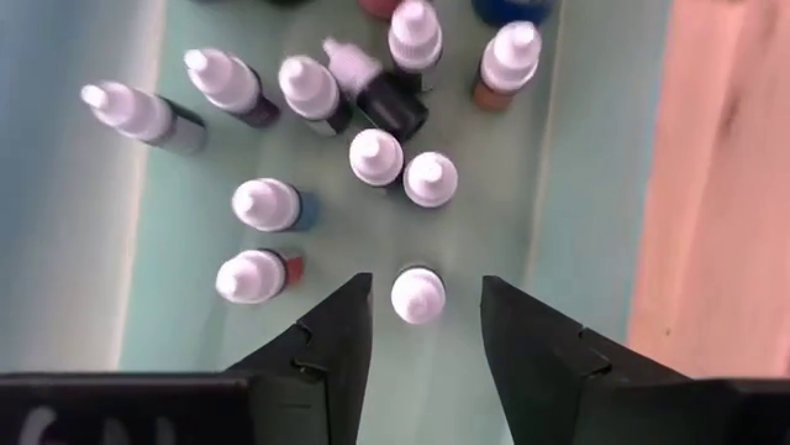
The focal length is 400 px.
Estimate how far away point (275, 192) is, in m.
0.128
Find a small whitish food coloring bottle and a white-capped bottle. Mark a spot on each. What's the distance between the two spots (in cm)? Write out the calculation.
Small whitish food coloring bottle: pixel (415, 30), depth ≈ 12.3 cm
White-capped bottle: pixel (432, 173), depth ≈ 11.9 cm
Difference across the image ≈ 4.5 cm
Depth difference = 12.3 - 11.9 = 0.4 cm
Distance = √(difference across the image² + depth difference²) = √(4.5² + 0.4²) = 4.5 cm
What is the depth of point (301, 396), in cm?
5.3
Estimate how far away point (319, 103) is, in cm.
13.3
